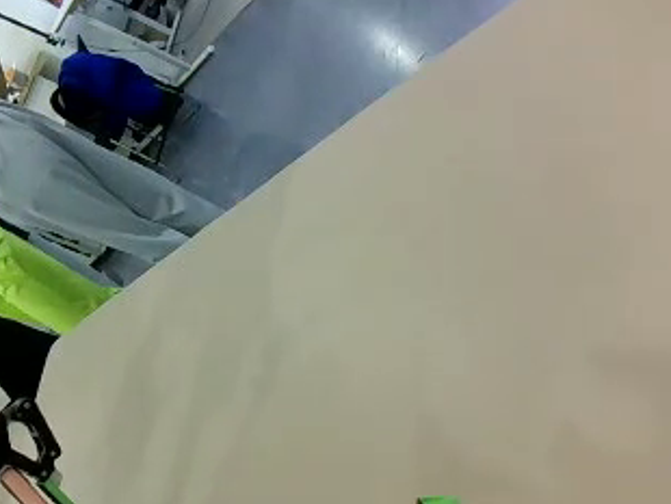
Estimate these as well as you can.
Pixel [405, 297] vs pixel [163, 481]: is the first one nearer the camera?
Yes.
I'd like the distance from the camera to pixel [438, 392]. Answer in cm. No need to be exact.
44 cm.
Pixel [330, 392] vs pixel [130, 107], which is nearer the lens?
Pixel [330, 392].
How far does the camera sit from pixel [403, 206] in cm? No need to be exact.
55 cm.
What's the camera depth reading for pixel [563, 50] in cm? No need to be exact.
47 cm.
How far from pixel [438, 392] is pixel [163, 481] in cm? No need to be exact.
35 cm.
